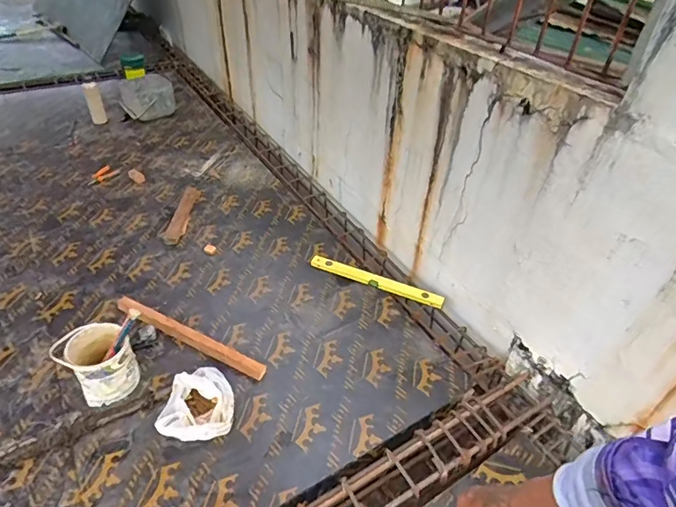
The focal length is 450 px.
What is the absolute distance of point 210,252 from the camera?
6.912 ft

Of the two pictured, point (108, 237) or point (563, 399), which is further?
point (108, 237)

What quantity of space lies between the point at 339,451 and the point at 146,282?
112.9 cm

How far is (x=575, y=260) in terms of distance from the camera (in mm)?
1314

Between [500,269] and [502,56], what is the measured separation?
0.709 m

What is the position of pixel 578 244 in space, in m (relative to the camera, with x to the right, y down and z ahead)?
(0.691, -0.027, 1.290)

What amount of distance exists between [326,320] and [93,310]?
939 millimetres

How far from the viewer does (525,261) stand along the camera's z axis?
4.895 ft

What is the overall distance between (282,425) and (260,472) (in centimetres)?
15.8

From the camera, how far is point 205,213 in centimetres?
235.5

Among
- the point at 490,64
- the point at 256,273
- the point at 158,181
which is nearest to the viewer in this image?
the point at 490,64

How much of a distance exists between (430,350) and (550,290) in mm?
511

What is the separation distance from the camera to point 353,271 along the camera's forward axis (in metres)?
2.016

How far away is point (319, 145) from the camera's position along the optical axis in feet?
8.568

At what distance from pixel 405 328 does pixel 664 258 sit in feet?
3.065

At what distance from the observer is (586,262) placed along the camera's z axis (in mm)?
1283

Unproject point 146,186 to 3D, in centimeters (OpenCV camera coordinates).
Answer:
(-108.0, -38.0, 252.8)

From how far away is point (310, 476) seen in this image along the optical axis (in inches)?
52.34

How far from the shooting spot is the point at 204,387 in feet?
4.831

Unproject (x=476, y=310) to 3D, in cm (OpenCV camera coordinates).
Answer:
(55.5, 22.9, 179.7)

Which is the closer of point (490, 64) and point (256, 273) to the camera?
point (490, 64)

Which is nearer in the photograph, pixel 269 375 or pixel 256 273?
pixel 269 375

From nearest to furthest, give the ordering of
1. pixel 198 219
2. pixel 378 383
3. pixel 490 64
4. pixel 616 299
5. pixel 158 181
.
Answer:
1. pixel 616 299
2. pixel 490 64
3. pixel 378 383
4. pixel 198 219
5. pixel 158 181
